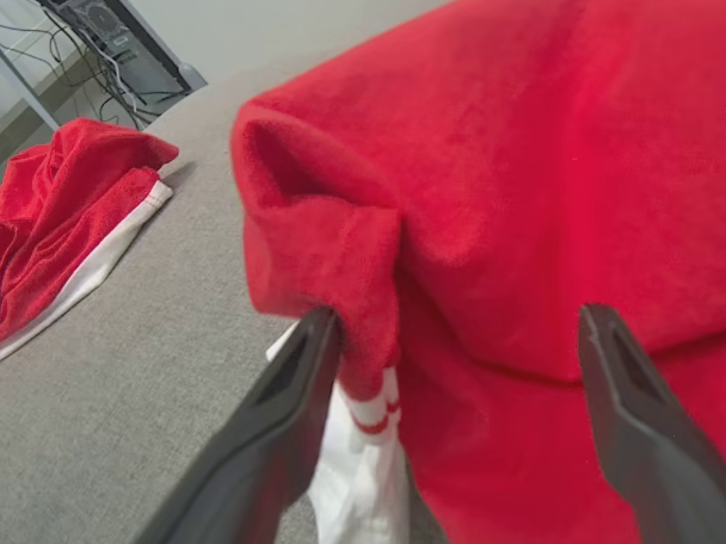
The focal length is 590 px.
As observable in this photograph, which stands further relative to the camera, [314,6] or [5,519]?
[314,6]

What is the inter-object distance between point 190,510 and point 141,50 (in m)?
1.837

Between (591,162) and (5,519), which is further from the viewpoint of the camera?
(5,519)

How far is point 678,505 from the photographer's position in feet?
0.208

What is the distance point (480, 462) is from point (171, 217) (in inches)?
11.81

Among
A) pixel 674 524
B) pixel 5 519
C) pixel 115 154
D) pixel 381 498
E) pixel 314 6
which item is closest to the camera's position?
pixel 674 524

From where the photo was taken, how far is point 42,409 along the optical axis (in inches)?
12.61

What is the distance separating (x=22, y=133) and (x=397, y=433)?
8.889 ft

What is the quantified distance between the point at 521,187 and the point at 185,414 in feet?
0.597

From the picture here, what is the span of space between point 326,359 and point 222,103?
446 millimetres

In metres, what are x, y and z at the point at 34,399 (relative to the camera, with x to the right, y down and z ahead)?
(-0.170, 0.066, 0.333)

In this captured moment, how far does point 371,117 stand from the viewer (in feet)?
0.394

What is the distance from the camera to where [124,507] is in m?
0.238

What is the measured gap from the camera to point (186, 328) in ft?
0.937

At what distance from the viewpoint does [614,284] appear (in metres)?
0.113

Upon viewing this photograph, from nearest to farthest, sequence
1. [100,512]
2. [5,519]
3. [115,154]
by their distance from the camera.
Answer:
[100,512]
[5,519]
[115,154]

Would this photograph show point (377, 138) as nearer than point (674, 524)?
No

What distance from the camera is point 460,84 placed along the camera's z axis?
11.8cm

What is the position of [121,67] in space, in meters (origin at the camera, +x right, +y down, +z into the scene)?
(-0.674, -0.577, 1.767)

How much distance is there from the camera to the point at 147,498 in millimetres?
233

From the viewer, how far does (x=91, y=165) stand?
37.9cm

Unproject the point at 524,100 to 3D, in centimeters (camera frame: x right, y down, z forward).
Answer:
(3.3, -3.5, 11.7)

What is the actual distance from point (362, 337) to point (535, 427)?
4.7 cm
